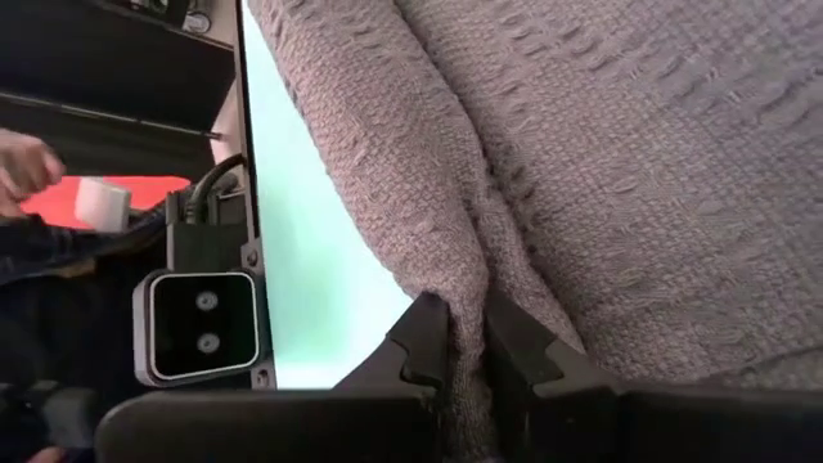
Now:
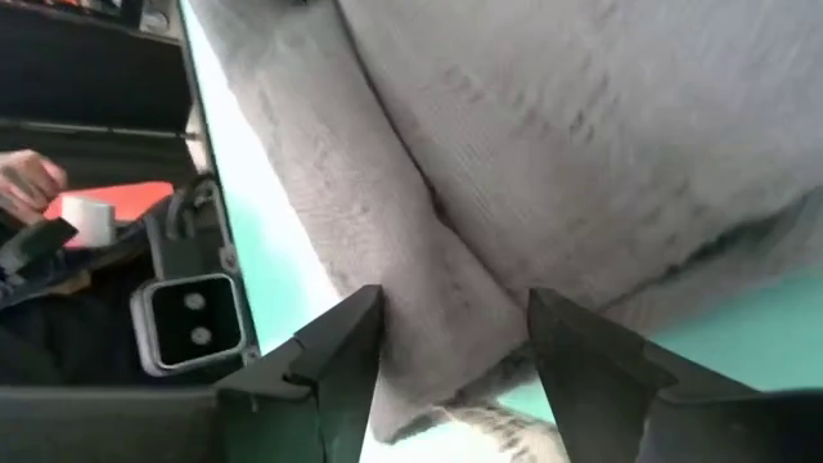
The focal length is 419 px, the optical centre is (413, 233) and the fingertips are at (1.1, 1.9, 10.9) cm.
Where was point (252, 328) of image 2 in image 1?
[268, 342]
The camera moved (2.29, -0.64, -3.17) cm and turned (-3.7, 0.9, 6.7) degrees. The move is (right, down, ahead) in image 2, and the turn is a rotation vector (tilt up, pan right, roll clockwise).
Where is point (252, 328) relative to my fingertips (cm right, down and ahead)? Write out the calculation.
In image 1: (268, 342)
Lens distortion: small
With the camera's turn undone = (268, 342) rotated by (3.7, -0.9, -6.7) degrees = (275, 330)
Disparity in x = 275 - 252 = 23 px
Pixels from centre = 275 - 413 = -138 px
Depth = (focal length × move right - pixels from centre × move ahead) / disparity = (419 × 2.29 - (-138) × (-3.17)) / 23 = (959.51 - 437.46) / 23 = 522.05 / 23 = 22.7 cm
Right of the camera = (x - centre x) × depth / focal length = (252 - 413) × 22.7 / 419 = -8.7 cm
Down from the camera = (y - centre y) × depth / focal length = (328 - 233) × 22.7 / 419 = 5.1 cm
Offset = (right, down, depth) - fingertips = (-8.7, 5.1, 22.7) - (1.1, 1.9, 10.9) = (-9.8, 3.2, 11.8) cm
Between the fingers? no
